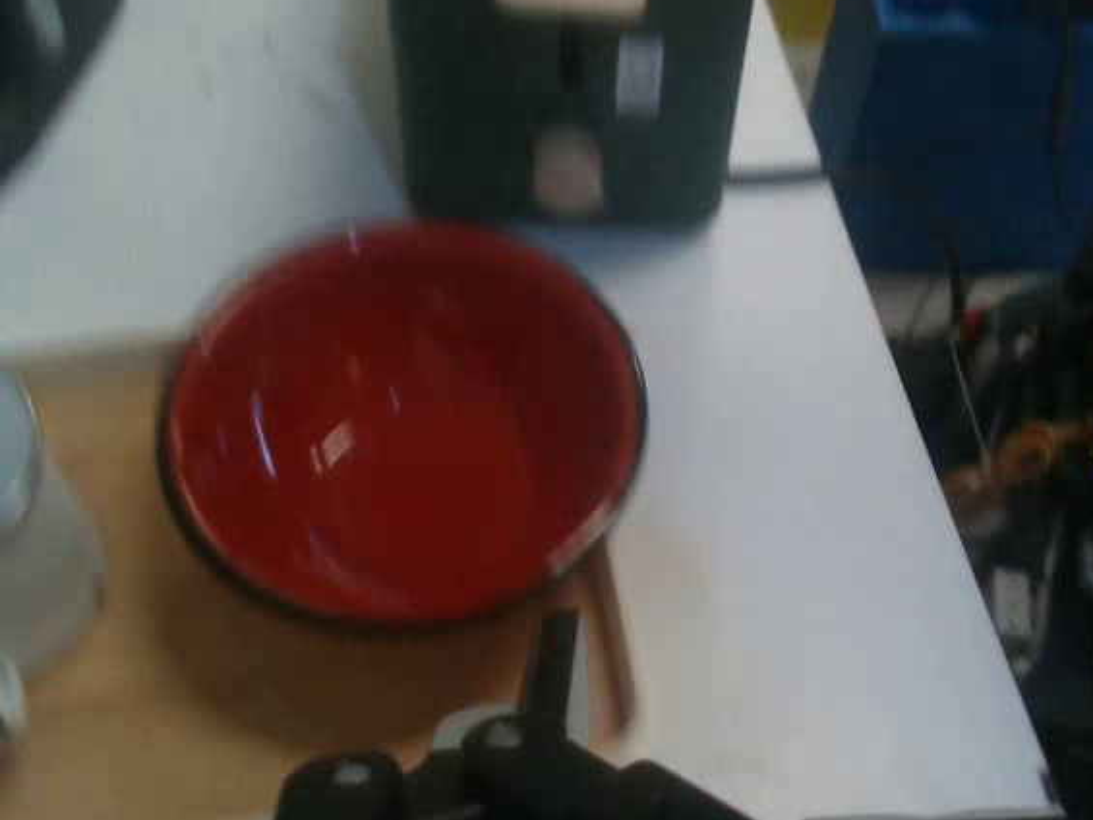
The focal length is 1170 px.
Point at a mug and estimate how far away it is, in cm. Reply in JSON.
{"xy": [49, 540], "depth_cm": 36.5}
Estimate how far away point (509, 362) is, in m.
0.434
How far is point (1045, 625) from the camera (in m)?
0.743
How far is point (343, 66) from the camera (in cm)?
55.4
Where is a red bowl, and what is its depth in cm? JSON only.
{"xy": [401, 434], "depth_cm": 43.4}
